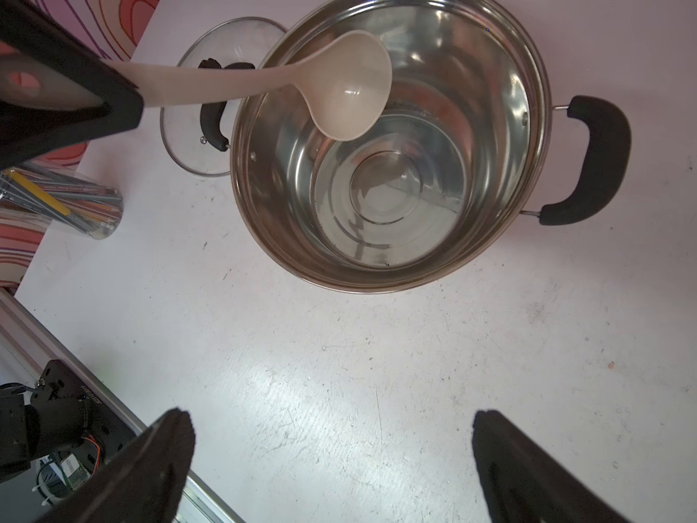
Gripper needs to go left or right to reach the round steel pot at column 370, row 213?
right

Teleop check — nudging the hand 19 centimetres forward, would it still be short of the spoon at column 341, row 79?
yes

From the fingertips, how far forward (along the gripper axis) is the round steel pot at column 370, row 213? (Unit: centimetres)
28.3 centimetres

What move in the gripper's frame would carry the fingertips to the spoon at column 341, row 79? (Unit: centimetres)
right by 0.1 centimetres / up by 10.8 centimetres / forward by 26.5 centimetres

